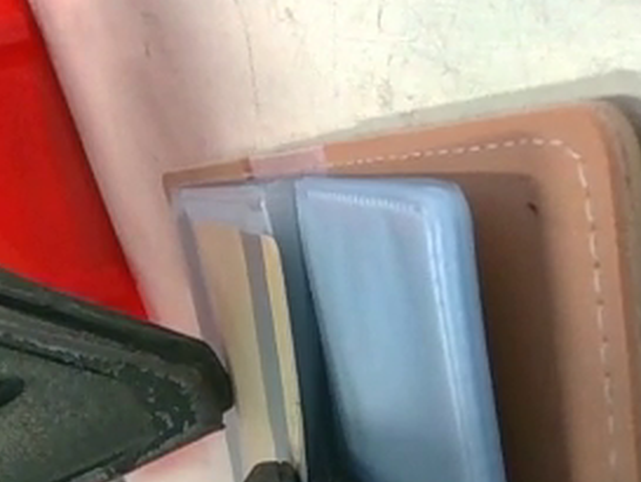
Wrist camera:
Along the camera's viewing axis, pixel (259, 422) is 0.17m out.
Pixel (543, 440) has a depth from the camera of 0.09m.
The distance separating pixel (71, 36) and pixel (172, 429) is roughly 0.15m.
